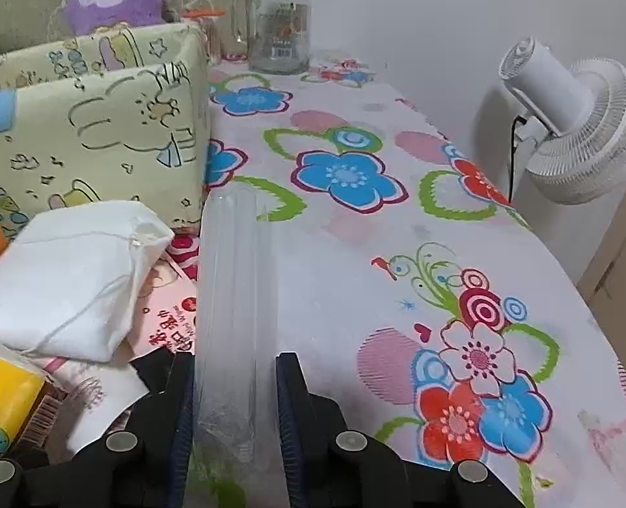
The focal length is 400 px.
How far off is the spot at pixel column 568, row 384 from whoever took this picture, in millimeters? 163 millimeters
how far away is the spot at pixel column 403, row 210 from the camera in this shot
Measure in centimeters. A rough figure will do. 26 centimeters
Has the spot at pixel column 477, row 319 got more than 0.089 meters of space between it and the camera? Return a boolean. true
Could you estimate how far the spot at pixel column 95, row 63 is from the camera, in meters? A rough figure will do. 0.26 meters
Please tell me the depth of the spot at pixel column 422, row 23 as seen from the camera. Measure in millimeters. 590 millimeters
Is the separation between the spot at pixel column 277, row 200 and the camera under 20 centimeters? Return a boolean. false
